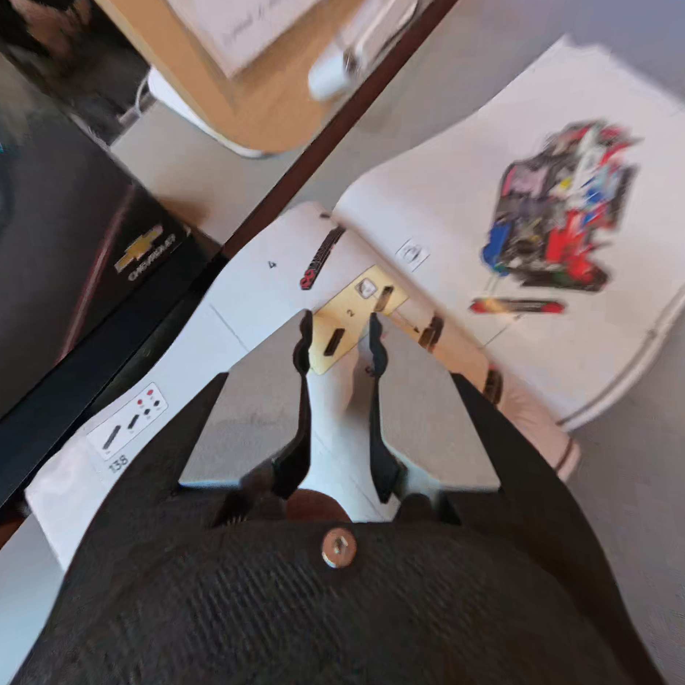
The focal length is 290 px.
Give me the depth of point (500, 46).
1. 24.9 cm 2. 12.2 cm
1. 24.9 cm

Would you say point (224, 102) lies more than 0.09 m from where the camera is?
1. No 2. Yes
2. Yes

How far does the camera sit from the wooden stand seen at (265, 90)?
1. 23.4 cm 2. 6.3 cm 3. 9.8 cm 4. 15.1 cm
4. 15.1 cm

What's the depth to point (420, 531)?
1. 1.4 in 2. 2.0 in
2. 2.0 in

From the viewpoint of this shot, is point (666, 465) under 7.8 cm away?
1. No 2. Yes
1. No

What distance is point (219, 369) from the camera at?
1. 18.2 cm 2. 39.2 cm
1. 18.2 cm

